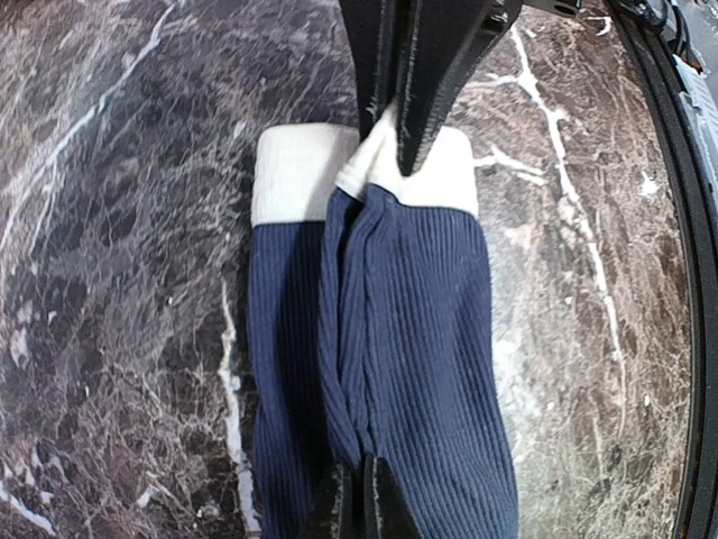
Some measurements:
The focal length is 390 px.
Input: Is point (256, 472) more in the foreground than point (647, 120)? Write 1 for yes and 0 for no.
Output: 1
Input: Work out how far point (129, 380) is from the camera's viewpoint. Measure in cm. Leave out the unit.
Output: 12.4
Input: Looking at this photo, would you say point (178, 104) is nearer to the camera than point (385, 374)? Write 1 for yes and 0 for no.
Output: 0
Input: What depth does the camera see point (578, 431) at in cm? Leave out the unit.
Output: 13.6
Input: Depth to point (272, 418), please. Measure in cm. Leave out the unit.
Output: 11.7
